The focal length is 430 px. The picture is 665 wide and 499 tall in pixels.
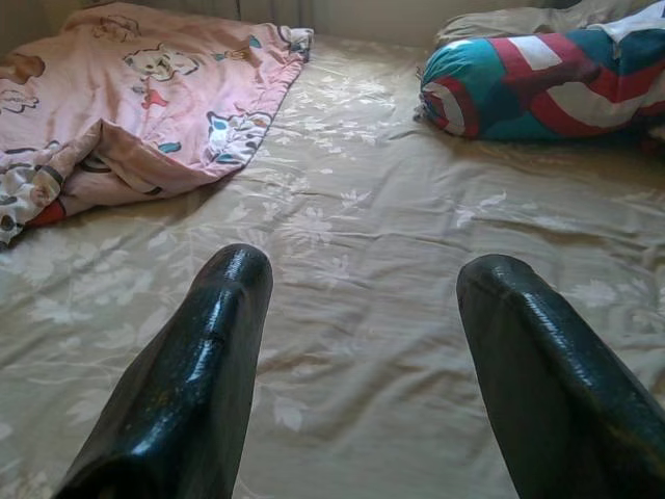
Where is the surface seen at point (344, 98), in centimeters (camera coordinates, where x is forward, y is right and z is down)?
(99.4, 2.7, -36.3)

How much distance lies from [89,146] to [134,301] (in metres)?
0.254

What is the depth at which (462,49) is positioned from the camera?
0.828 metres

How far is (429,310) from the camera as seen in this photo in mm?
540

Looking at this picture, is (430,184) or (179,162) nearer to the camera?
(179,162)

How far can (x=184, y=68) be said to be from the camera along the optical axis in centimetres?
99.4

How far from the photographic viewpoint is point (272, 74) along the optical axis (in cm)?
101.4

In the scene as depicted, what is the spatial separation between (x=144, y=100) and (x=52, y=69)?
0.265 meters

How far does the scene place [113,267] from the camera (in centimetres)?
54.3

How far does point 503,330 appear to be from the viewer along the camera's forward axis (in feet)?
0.261

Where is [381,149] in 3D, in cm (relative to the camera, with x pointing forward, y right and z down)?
(83.3, 9.7, -20.1)

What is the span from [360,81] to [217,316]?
1.106 meters

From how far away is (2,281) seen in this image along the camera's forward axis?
0.502m

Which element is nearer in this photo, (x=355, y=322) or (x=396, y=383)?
(x=396, y=383)

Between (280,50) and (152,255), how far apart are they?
76.2 cm

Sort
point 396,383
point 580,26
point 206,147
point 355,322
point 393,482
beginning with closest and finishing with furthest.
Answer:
point 393,482
point 396,383
point 355,322
point 206,147
point 580,26

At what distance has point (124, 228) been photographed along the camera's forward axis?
59.7 centimetres

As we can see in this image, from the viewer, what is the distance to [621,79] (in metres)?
0.770

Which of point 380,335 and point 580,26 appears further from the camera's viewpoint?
point 580,26

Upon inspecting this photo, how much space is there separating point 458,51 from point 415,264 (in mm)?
495

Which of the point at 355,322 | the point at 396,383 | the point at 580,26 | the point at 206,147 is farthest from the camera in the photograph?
the point at 580,26

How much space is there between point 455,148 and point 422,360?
0.523m

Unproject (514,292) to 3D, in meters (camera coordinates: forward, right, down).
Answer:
(0.078, 0.034, 0.008)
